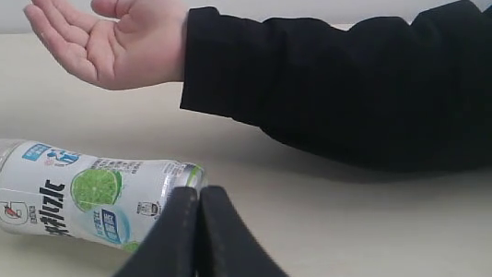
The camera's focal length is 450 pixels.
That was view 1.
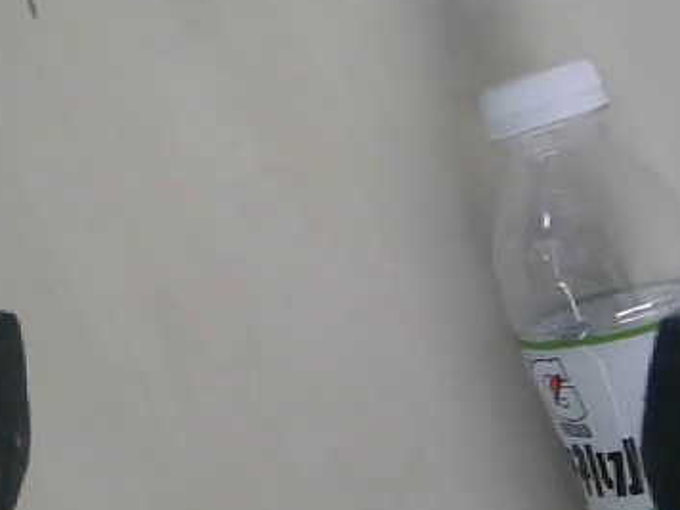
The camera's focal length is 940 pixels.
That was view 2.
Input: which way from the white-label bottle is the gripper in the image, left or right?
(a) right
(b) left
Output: (b) left
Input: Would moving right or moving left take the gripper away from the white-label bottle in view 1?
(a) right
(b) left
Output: (a) right
